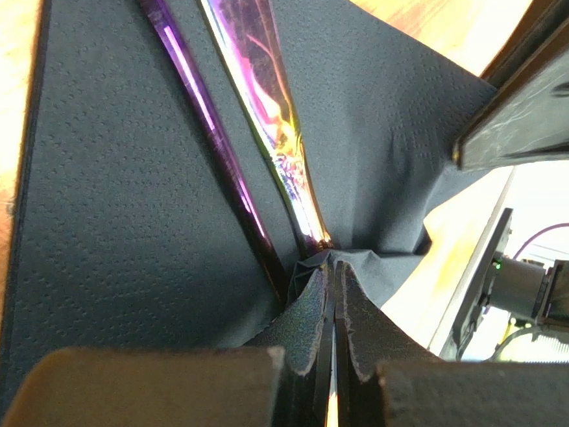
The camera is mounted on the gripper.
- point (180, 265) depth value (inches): 4.1
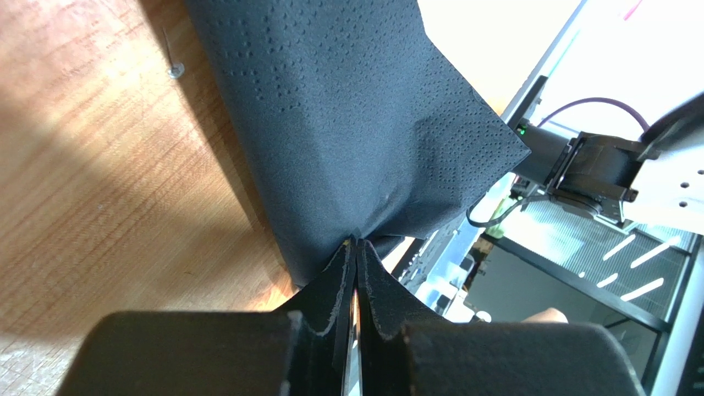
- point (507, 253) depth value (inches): 165.1
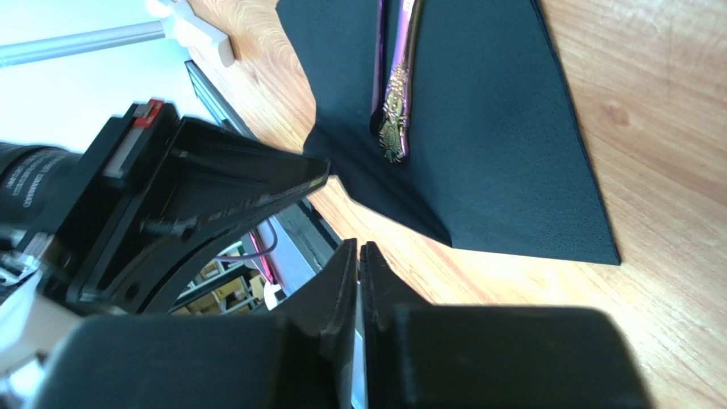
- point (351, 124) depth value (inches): 10.5
